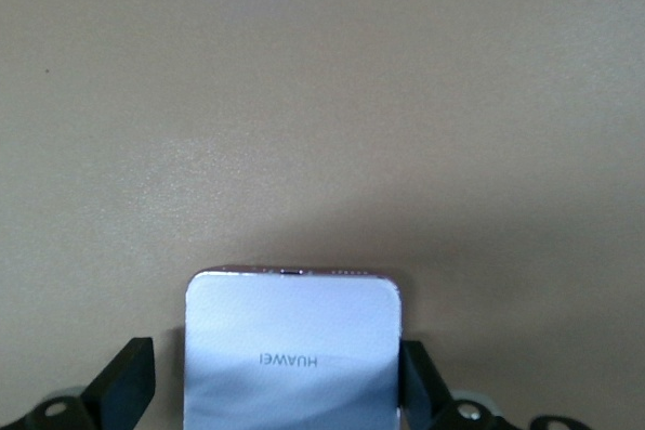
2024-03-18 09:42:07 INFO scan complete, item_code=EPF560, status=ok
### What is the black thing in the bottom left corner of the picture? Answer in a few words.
A gripper finger

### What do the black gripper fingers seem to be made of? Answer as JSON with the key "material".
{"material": "plastic"}

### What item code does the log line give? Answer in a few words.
EPF560

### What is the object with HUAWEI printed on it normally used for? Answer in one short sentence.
It is normally used for making calls, sending messages and running apps.

### how far left or right do the fingers have to go to be in line with the phone seen at (292, 366)
right 0.5 cm

